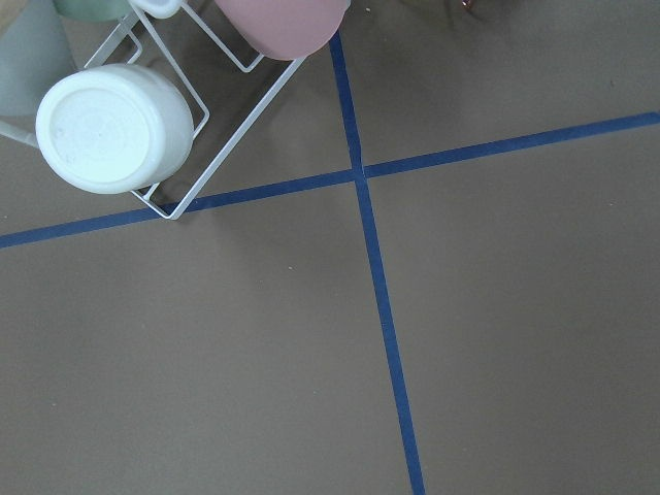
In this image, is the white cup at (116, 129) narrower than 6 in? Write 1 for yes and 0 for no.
1
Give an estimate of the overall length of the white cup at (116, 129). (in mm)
83 mm.
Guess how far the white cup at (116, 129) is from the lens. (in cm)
22.8 cm.
